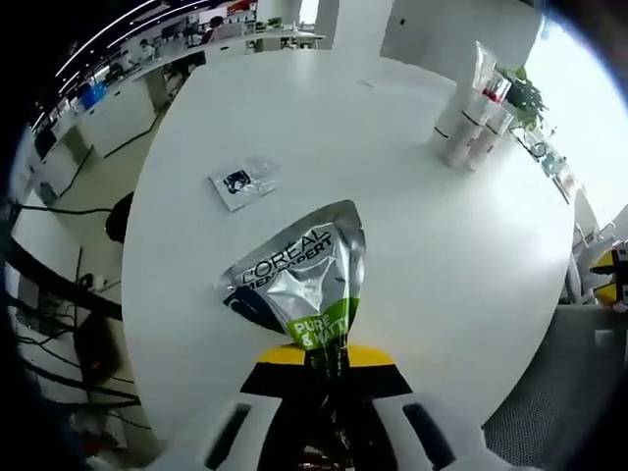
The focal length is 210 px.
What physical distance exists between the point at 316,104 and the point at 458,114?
211 millimetres

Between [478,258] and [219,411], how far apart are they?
24.0cm

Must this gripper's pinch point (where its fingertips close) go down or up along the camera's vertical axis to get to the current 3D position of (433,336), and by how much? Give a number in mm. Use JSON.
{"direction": "down", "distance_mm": 19}

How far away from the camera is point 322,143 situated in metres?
0.22

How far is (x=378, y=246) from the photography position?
16.4 centimetres

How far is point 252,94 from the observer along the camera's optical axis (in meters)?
0.28

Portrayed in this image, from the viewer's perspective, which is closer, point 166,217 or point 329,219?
point 329,219

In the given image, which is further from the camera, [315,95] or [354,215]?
[315,95]

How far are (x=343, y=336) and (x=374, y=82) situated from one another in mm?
537

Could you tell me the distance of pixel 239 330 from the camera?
0.12 meters

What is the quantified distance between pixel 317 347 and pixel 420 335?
0.09m

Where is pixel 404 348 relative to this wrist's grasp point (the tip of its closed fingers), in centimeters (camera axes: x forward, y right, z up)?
(0.5, 6.1, -2.3)

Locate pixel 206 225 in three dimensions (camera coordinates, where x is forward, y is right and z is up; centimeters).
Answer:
(15.4, -9.9, 1.9)

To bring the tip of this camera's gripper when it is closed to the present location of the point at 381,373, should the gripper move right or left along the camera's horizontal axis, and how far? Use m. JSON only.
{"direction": "right", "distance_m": 0.026}

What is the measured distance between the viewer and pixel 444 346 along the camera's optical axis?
13.1 centimetres

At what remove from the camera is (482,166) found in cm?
26.7

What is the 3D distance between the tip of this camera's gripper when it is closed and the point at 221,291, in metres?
0.07

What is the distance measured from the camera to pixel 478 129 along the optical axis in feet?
0.56

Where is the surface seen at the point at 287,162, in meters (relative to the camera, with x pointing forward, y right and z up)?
(0.197, -0.037, 0.087)

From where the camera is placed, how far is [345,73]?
392 mm

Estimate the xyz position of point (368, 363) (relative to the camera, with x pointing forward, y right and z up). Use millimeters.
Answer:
(80, 20, -51)

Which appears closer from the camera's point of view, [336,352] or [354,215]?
[336,352]

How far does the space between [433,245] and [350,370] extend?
14.2cm

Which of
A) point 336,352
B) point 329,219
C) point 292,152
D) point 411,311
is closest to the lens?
point 336,352

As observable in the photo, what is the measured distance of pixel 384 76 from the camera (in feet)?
1.42

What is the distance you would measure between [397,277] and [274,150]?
0.585ft

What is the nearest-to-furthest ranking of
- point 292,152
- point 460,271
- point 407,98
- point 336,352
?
point 336,352, point 460,271, point 292,152, point 407,98
